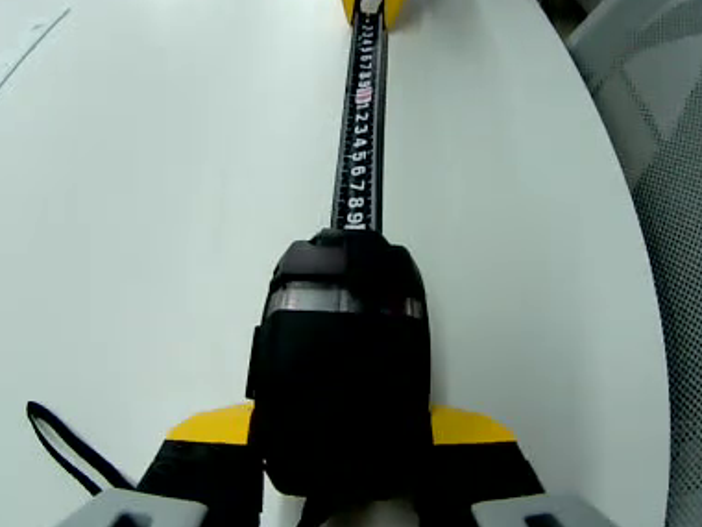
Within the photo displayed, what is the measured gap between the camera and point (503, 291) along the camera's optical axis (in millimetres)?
184

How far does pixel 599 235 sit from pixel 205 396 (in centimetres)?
23.0

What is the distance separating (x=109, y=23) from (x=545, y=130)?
420 millimetres

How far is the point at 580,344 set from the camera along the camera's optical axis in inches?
6.79

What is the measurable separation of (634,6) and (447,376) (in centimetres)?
38.3

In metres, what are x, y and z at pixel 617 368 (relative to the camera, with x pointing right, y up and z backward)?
(0.140, -0.059, -0.167)

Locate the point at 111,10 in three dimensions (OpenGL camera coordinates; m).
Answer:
(-0.269, 0.272, -0.303)

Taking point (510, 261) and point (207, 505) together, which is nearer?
point (207, 505)

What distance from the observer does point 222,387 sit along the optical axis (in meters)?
0.157

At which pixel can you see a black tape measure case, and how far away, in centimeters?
(342, 363), 8.6 centimeters

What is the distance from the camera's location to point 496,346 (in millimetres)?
172

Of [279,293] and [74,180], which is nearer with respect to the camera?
[279,293]

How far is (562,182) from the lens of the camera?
0.713ft

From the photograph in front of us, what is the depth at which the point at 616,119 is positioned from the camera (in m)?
0.284

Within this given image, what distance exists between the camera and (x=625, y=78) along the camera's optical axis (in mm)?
275

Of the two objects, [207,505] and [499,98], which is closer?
[207,505]

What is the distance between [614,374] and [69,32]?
556 mm

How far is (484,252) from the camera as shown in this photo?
0.633ft
